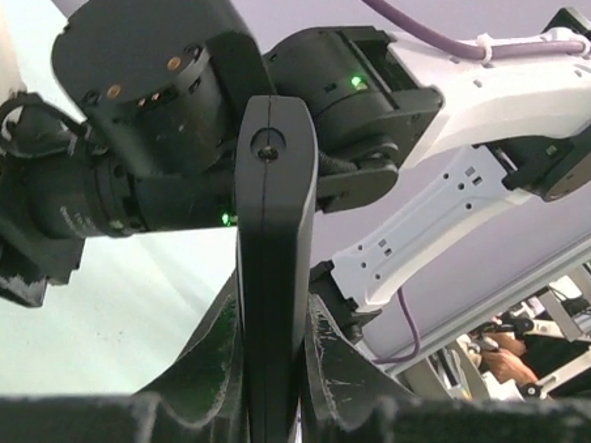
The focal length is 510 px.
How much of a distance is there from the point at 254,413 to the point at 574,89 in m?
0.32

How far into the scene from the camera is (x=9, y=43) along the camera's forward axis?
0.22 metres

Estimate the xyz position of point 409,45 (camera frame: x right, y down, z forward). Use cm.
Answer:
(6.4, -9.9, 28.8)

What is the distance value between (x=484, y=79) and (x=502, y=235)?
587mm

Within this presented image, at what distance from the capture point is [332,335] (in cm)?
11.2

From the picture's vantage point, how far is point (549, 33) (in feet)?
1.20

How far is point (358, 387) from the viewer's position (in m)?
0.08

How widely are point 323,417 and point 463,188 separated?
1.367 ft

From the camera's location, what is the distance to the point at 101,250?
0.49 metres

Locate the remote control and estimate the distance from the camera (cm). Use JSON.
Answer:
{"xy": [277, 238], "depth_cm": 8.8}

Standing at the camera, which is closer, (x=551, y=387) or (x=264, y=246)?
(x=264, y=246)

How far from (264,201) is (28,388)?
323mm

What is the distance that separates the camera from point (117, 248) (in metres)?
0.51

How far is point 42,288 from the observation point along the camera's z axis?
28.7cm

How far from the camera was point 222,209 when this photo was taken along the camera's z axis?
245 millimetres

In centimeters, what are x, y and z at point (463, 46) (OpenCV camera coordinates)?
(9.6, -10.1, 29.6)

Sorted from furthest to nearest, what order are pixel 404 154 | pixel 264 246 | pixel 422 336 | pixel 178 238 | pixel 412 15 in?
pixel 422 336 > pixel 412 15 > pixel 178 238 > pixel 404 154 > pixel 264 246

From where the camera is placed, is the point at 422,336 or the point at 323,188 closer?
the point at 323,188
